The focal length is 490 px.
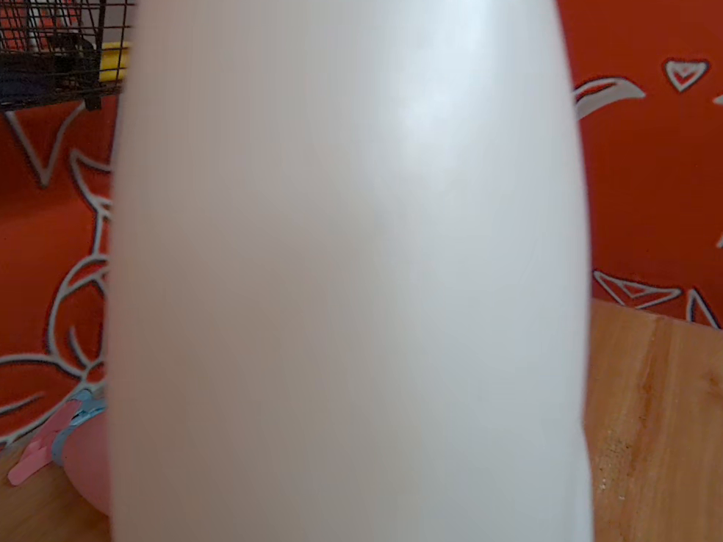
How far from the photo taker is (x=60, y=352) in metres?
0.478

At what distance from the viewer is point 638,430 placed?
42.2 centimetres

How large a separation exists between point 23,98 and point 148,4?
0.287m

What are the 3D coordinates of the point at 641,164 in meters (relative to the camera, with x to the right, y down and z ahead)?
(0.351, -0.124, 0.600)

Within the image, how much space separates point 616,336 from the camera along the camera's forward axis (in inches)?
21.16

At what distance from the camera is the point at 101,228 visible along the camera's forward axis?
0.491m

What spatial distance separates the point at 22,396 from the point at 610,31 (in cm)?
71.1

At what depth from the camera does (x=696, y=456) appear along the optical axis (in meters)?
0.394

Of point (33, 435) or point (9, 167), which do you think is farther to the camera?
point (33, 435)

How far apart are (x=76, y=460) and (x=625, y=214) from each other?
64.3 centimetres

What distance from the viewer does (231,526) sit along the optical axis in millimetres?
49

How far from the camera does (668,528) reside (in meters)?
0.341

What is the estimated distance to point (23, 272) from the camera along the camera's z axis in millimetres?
439

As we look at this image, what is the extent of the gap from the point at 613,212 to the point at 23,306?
2.188 feet

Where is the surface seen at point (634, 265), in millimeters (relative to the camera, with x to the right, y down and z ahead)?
(370, -7, 651)

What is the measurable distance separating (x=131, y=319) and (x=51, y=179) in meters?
0.467

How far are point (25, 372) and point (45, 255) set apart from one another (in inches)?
3.91

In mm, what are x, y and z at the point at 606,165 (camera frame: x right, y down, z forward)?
(319, -128, 624)

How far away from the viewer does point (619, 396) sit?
45.6 cm
